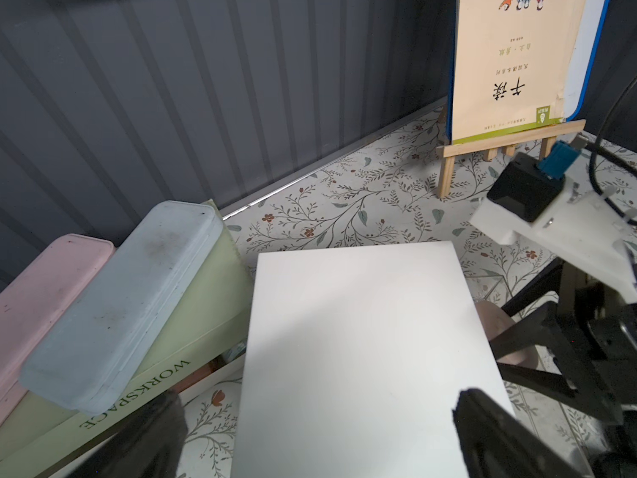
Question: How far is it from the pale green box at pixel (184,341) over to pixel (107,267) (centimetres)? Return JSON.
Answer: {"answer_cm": 10.7}

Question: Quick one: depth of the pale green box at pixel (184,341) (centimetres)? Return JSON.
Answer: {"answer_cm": 25.8}

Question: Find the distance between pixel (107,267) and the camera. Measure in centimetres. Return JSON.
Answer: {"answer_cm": 27.9}

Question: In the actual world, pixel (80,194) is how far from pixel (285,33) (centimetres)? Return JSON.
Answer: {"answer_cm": 34.0}

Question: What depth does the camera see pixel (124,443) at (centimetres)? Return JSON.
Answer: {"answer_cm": 7.0}

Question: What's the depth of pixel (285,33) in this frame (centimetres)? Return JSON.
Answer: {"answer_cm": 39.9}

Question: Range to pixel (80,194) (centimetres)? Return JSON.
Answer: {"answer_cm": 37.1}

